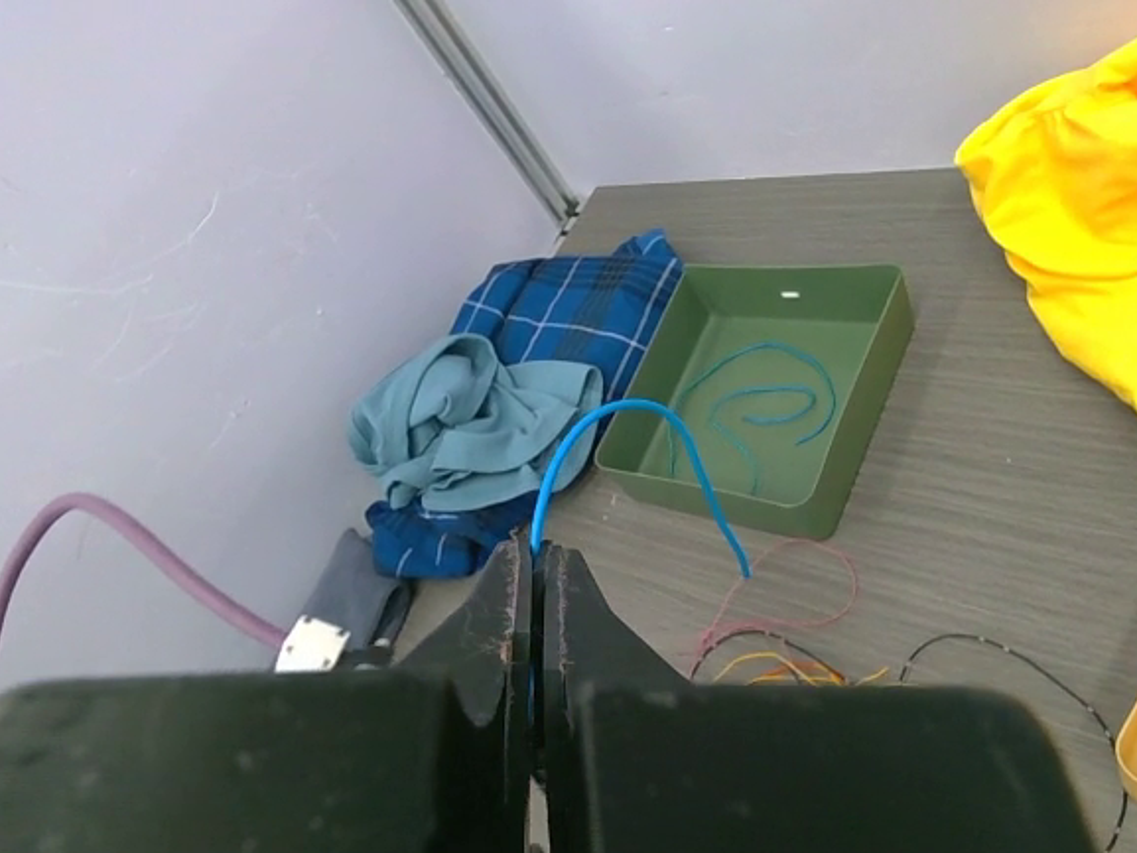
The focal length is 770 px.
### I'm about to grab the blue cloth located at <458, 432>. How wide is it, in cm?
19.4 cm

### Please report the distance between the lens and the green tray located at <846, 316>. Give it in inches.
24.1 in

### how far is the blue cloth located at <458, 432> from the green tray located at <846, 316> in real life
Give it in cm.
33.3 cm

